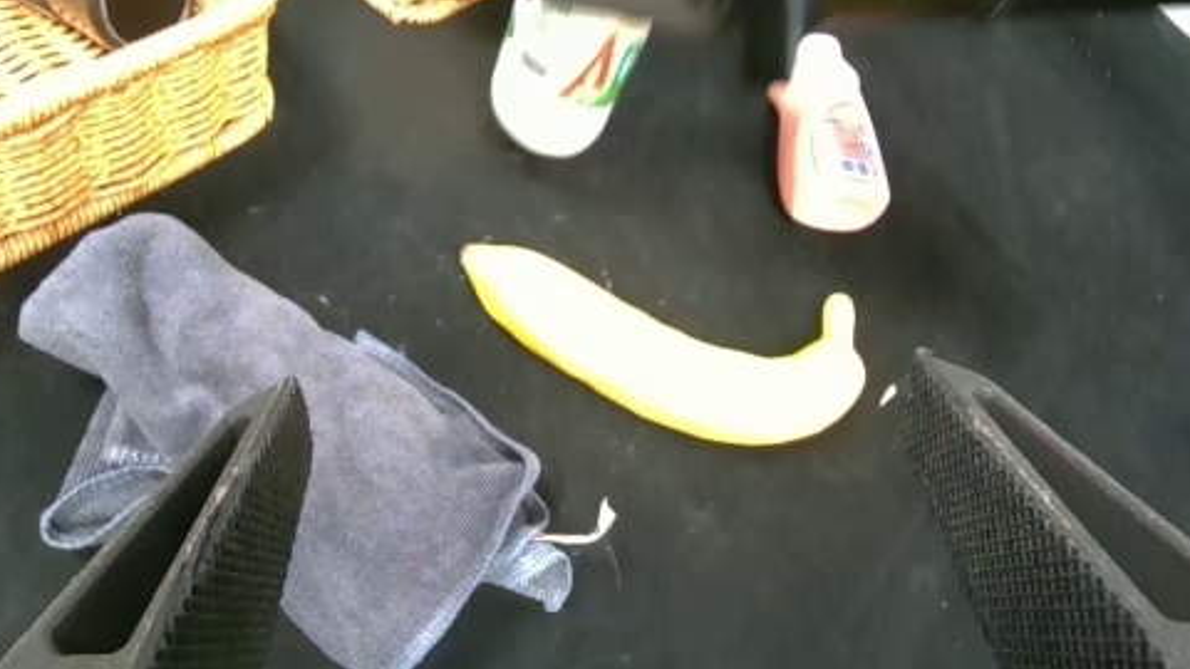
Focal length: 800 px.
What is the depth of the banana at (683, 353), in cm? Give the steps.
True size ≈ 15.9 cm
Edge pixels: (503, 327), (864, 380)
Size in the image = √((864 − 503)² + (380 − 327)²) = 365 px
Distance from the camera = focal length × true size ÷ size in the image = 800 × 15.9 ÷ 365 = 34.8 cm
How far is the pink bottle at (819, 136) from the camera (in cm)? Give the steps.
True size ≈ 4.9 cm
Edge pixels: (779, 147), (870, 123)
Size in the image = √((870 − 779)² + (147 − 123)²) = 94 px
Distance from the camera = focal length × true size ÷ size in the image = 800 × 4.9 ÷ 94 = 41.7 cm
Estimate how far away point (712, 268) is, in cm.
38.2
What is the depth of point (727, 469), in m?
0.337
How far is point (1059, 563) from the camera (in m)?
0.084
